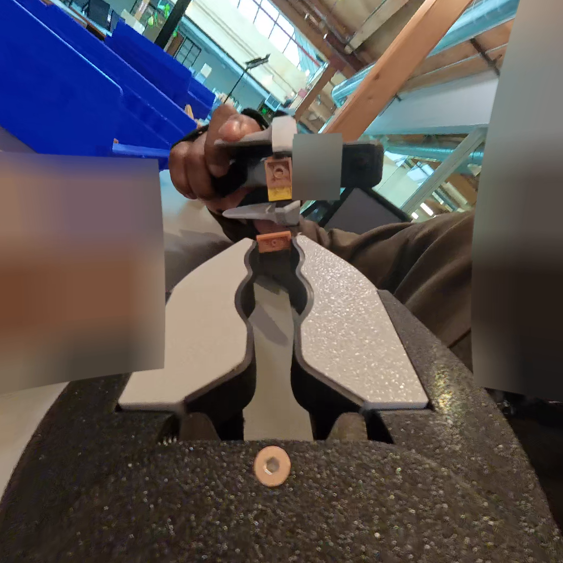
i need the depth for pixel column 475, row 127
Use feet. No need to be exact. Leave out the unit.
10
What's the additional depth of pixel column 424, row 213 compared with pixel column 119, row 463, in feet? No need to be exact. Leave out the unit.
16
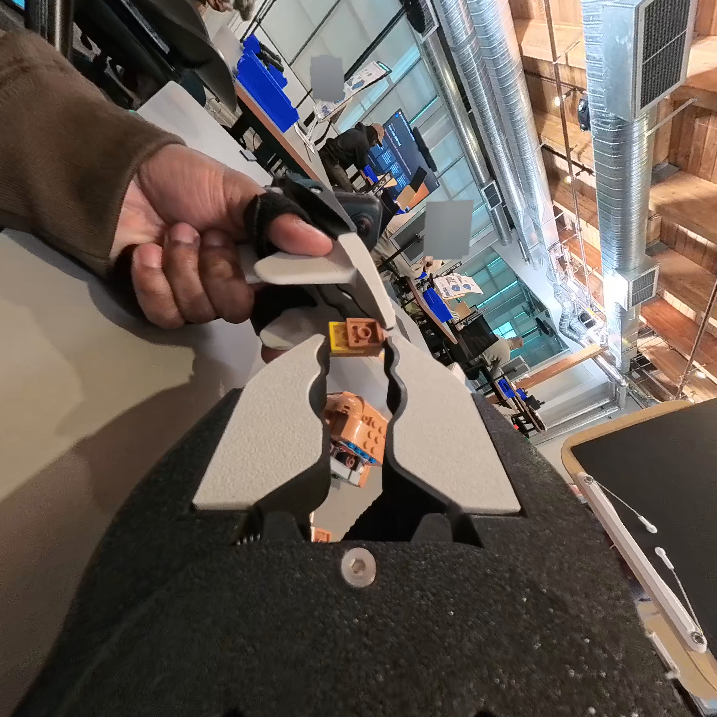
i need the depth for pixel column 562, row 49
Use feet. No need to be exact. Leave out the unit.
11
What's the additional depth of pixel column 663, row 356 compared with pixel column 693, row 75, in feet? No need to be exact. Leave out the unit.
9
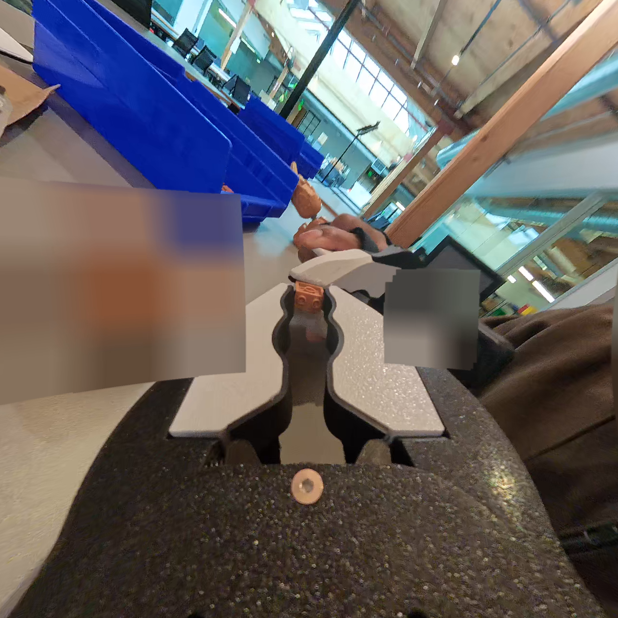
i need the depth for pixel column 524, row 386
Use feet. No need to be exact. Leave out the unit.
1
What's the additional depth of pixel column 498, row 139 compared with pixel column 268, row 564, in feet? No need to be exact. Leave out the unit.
5
